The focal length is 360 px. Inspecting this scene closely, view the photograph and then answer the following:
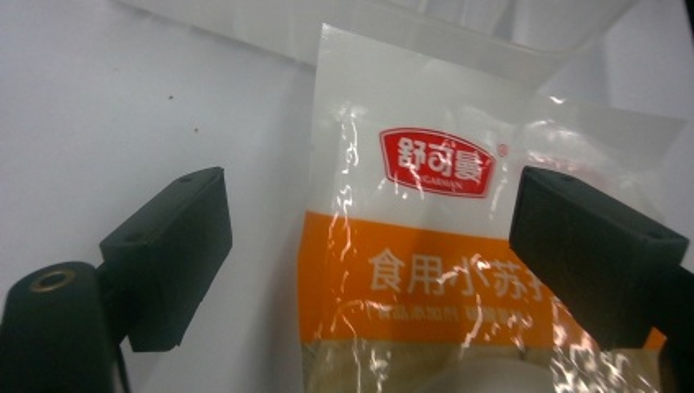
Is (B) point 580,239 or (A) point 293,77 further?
(A) point 293,77

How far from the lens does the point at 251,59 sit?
0.172 metres

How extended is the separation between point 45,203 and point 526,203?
16.0 centimetres

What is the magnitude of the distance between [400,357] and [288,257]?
0.053 m

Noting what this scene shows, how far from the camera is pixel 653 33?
232 millimetres

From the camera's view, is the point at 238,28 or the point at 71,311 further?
the point at 238,28

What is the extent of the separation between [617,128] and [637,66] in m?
0.068

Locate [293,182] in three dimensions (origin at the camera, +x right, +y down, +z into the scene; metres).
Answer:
(-0.022, -0.006, 0.145)

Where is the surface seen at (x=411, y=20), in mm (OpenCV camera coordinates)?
(23, -63, 127)

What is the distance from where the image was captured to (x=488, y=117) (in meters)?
0.154

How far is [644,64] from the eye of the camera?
0.216 metres

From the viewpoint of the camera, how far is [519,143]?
0.513ft

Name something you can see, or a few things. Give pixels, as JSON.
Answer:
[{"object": "orange band", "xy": [426, 277]}]

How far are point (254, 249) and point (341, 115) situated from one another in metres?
0.064

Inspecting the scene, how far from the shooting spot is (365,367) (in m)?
0.097

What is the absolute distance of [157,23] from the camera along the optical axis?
0.577 ft

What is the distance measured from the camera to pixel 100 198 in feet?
0.428

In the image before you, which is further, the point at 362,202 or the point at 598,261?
the point at 362,202
